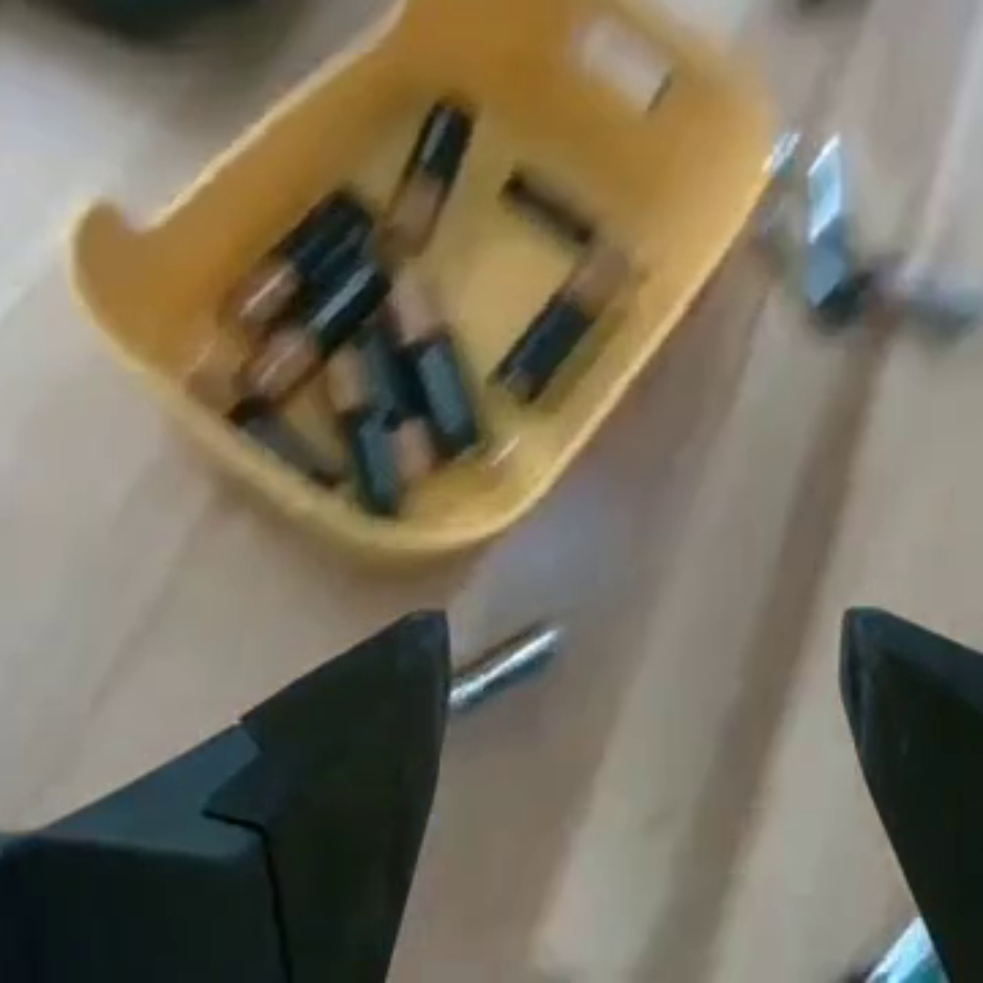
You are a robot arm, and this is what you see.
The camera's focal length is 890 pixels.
As shown by the wrist cam, the gripper reaches the yellow tray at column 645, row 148 in aim by moving up.
Along where the gripper points, the separation between its tips and the yellow tray is 17 centimeters.
